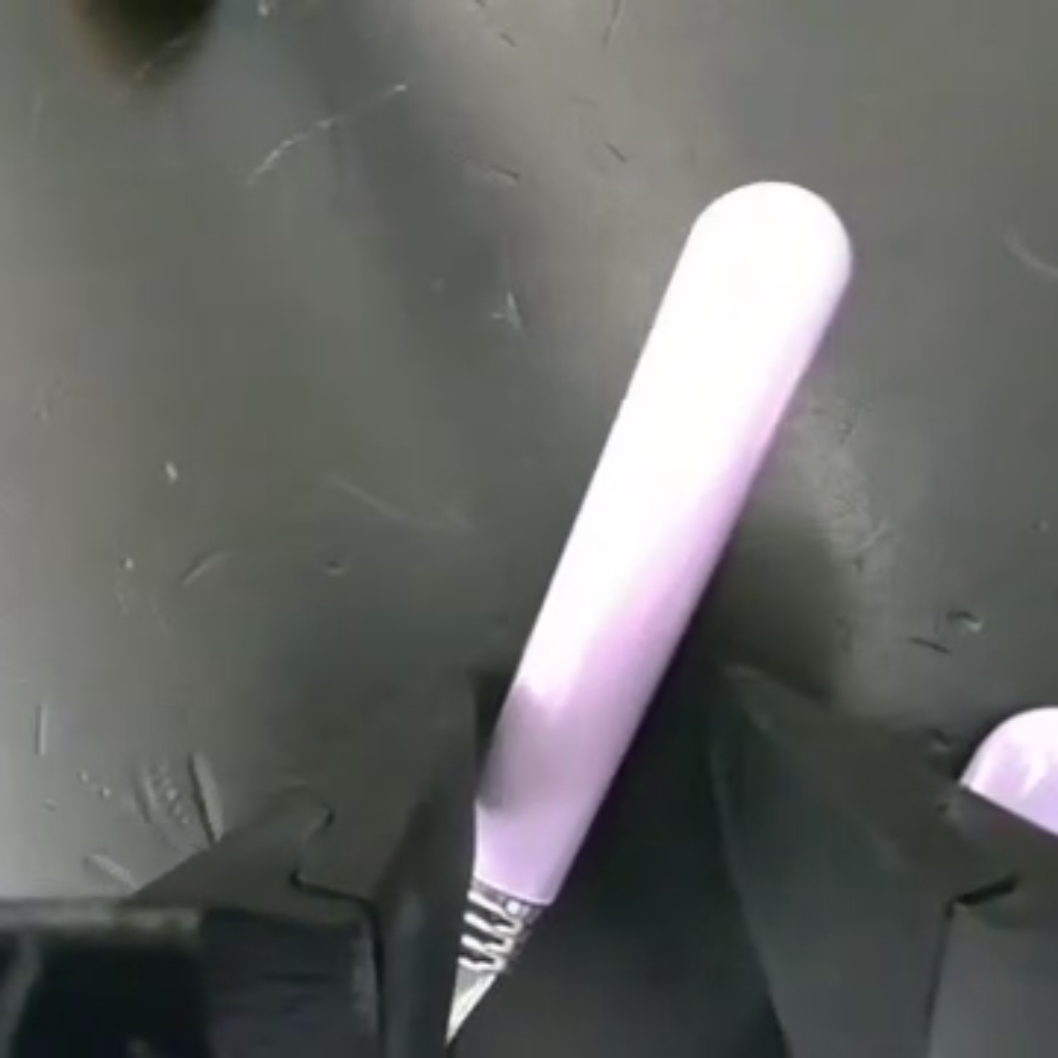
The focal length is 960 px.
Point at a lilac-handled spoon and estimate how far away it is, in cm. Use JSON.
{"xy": [759, 277], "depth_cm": 10.4}
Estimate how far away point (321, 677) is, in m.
0.116
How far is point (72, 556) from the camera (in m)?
0.122
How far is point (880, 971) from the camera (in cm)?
6.7
